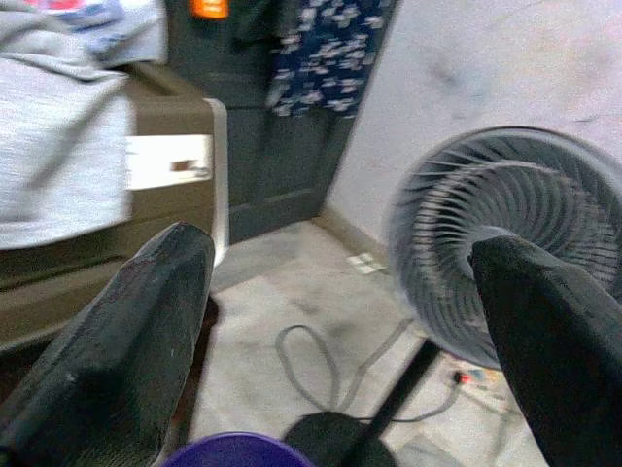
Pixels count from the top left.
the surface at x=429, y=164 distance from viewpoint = 444 millimetres
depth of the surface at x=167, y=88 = 435 millimetres
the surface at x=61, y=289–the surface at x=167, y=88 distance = 236 millimetres
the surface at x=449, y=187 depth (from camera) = 437 millimetres
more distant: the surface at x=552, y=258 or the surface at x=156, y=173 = The surface at x=156, y=173
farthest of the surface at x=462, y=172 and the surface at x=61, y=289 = The surface at x=462, y=172
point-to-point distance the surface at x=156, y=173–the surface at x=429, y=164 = 291 millimetres
